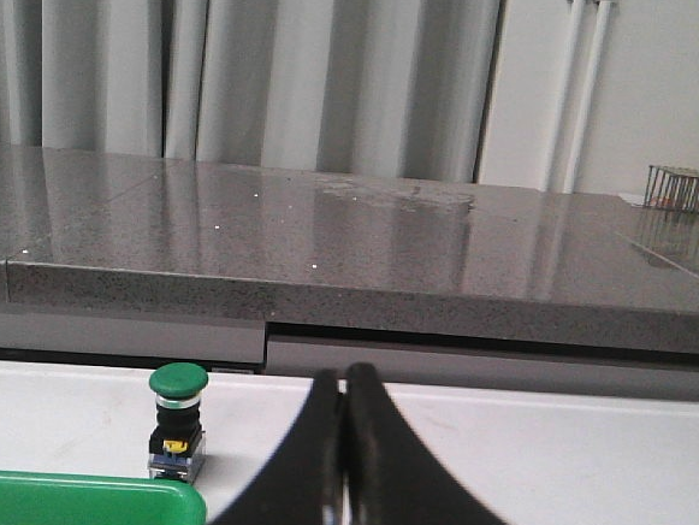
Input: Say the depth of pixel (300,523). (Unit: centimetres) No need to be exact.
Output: 7
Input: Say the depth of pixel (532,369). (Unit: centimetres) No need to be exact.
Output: 58
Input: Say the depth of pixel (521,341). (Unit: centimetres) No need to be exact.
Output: 58
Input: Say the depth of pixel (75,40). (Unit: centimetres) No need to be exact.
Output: 106
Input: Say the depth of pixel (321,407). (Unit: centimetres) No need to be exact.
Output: 10
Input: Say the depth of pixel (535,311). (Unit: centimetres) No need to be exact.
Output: 55
